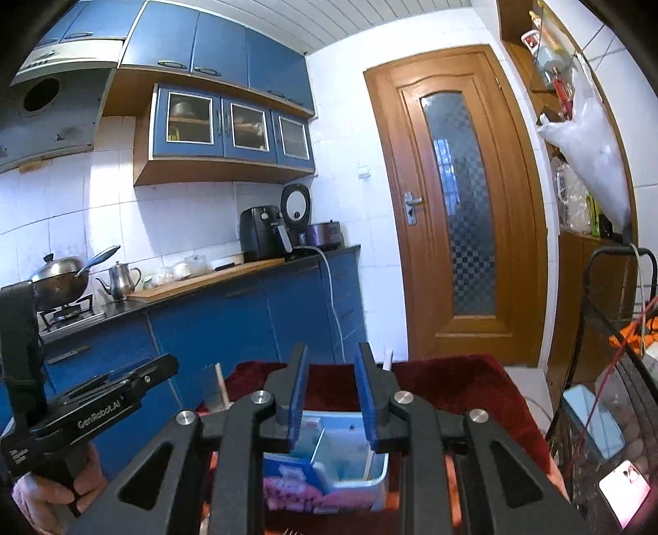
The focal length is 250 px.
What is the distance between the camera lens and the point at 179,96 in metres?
0.74

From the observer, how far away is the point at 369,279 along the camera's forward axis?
1581 mm

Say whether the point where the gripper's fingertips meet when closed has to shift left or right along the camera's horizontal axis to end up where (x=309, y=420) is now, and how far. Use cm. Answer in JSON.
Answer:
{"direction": "left", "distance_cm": 2.2}

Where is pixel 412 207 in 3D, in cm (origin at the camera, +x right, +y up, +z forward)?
(45.3, 43.1, 129.1)

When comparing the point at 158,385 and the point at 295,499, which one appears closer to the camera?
the point at 295,499

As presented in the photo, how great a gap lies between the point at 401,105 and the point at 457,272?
1013mm

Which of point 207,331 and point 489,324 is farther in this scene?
point 489,324

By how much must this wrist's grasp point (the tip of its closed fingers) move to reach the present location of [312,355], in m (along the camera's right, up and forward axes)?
(-0.086, -0.308, 1.076)

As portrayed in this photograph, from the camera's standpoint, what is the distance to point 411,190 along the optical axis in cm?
126.8

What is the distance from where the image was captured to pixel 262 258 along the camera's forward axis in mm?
1190

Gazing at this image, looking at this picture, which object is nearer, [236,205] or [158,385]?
[158,385]

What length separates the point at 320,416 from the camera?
22.9cm

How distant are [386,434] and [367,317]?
63.46 inches

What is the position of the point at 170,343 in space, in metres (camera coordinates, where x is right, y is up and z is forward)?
(-0.478, -0.175, 0.634)

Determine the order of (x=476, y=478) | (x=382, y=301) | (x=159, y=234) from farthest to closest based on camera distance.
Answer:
(x=382, y=301) → (x=159, y=234) → (x=476, y=478)

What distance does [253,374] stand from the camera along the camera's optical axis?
52.4 cm

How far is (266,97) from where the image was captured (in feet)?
3.58

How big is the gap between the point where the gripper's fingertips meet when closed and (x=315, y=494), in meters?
0.17

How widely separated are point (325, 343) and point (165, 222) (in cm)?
104.1

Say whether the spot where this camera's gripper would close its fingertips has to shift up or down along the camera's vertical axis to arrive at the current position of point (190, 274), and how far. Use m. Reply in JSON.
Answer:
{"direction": "up", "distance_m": 0.083}

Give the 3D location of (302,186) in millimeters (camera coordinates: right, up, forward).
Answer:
(-180, 637, 1533)

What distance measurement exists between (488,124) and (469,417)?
1467 millimetres

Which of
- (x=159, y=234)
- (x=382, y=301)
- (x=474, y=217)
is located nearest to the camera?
(x=159, y=234)

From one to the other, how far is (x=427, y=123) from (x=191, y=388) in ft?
5.36

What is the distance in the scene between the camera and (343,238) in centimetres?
156.2

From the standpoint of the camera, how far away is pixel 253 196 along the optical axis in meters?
1.50

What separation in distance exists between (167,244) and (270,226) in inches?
21.54
